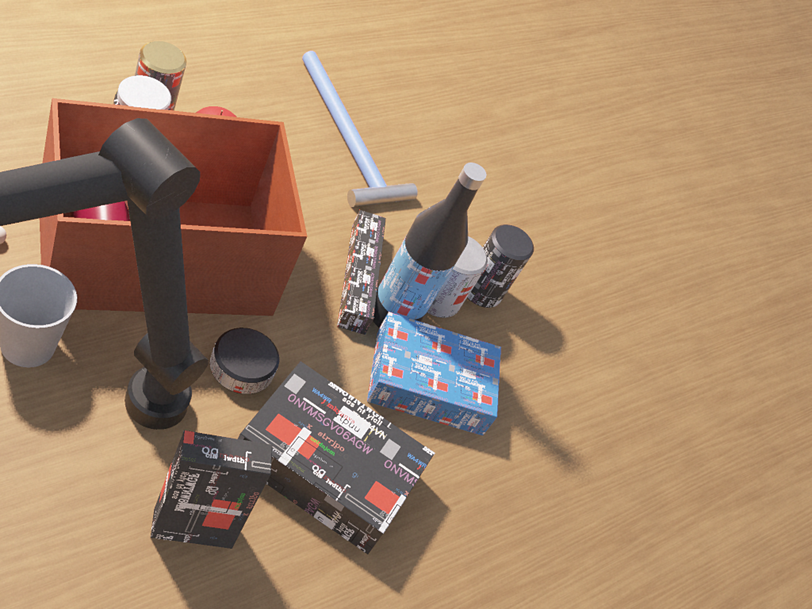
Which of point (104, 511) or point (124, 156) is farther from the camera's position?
point (104, 511)

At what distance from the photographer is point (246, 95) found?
5.828ft

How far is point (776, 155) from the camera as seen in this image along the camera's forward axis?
2198mm

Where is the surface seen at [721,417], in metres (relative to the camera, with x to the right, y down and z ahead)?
(0.479, 0.172, 1.709)

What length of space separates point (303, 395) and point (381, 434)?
10.9 centimetres

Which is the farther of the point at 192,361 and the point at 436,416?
the point at 436,416

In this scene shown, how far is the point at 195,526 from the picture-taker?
1259 mm

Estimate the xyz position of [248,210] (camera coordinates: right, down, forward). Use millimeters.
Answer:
(-228, -136, 1627)

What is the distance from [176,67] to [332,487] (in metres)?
0.649

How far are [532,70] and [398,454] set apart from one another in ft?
3.156

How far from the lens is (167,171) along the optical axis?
3.016 ft

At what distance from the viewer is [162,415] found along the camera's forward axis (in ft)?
4.397

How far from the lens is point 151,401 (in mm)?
1344

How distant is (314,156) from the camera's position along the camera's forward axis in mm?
1746

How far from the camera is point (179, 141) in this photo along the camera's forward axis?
1.497 metres

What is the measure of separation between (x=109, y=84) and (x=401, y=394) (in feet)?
2.172
